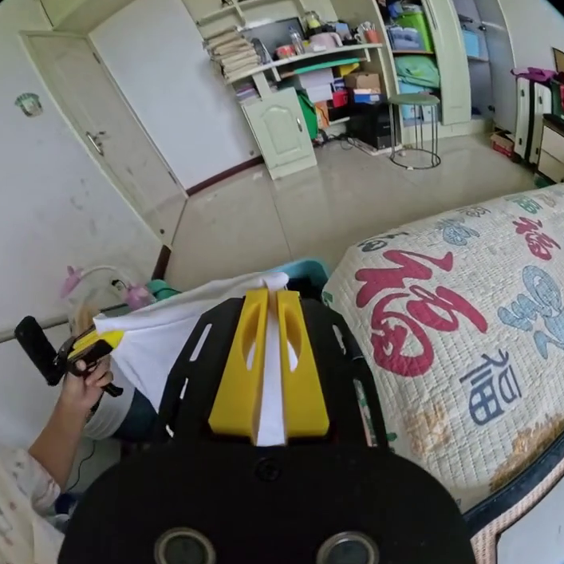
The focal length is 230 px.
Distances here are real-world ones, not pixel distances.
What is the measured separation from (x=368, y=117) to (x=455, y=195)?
1.005 m

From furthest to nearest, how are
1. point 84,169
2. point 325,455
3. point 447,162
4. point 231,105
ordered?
point 231,105, point 447,162, point 84,169, point 325,455

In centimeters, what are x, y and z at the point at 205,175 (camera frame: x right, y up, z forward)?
(-79.0, 112.3, 216.9)

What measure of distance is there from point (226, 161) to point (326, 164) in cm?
102.5

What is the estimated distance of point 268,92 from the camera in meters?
1.332

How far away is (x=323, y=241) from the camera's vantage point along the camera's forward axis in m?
1.192

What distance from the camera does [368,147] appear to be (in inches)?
68.38

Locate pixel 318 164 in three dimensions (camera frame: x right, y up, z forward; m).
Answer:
(0.322, 1.014, 1.821)

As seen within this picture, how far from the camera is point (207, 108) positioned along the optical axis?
1.680m

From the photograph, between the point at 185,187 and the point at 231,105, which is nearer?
the point at 231,105

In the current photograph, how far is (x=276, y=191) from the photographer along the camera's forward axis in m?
1.715

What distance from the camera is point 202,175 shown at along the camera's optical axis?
215.3 cm

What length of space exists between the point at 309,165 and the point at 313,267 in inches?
62.94

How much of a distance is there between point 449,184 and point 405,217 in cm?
49.8

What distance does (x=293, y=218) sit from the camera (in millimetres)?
1408

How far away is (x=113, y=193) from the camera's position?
110.5 cm

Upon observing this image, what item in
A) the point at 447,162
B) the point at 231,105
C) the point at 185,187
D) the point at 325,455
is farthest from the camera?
the point at 185,187

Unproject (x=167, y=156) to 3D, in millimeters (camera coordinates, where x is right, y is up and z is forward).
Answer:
(-1116, 1267, 1910)

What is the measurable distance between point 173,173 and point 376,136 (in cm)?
193.8

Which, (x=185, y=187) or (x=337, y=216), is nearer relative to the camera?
(x=337, y=216)

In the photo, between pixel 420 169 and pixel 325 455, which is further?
pixel 420 169

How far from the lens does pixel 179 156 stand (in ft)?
6.354

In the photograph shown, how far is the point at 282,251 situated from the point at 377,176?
35.65 inches
